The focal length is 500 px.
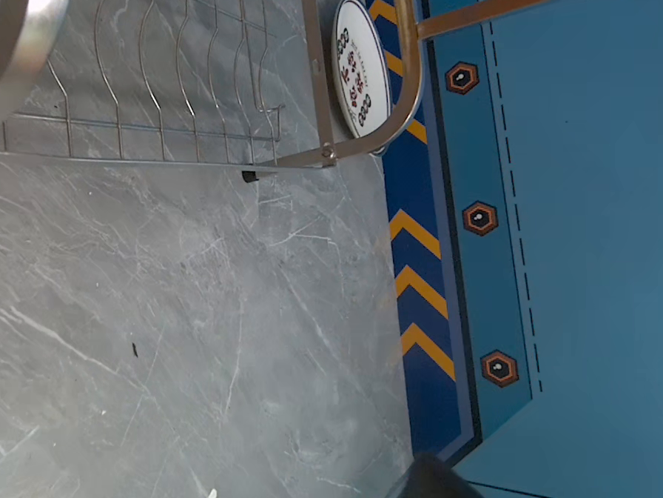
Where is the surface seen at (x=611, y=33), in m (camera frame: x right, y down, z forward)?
(0.339, -0.264, 0.771)

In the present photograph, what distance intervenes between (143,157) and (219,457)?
0.216 m

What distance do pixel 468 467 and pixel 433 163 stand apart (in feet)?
1.356

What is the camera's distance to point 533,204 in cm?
80.4

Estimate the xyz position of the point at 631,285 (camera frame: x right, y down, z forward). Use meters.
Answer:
(0.344, 0.036, 0.774)

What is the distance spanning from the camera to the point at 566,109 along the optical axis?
2.586 ft

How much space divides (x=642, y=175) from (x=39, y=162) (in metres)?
0.740

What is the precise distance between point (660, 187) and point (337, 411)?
0.482 meters

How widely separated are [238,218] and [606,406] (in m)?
0.574

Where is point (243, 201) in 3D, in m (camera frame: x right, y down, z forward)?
(-0.078, -0.039, 0.435)

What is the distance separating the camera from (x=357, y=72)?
717 mm

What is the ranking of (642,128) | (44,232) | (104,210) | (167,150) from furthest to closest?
(642,128) → (167,150) → (104,210) → (44,232)

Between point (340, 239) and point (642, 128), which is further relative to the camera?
point (642, 128)

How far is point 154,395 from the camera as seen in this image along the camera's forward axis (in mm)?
318

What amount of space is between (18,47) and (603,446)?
2.738 ft

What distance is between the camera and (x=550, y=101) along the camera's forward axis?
794mm

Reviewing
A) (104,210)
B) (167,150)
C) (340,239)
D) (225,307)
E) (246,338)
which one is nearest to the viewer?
(104,210)

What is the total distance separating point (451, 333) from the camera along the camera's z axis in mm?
842

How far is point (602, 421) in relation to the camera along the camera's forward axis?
78.8cm

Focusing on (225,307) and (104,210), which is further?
(225,307)

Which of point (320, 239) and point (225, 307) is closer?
point (225, 307)

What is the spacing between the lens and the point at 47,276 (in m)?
0.243

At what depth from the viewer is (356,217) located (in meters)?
0.677
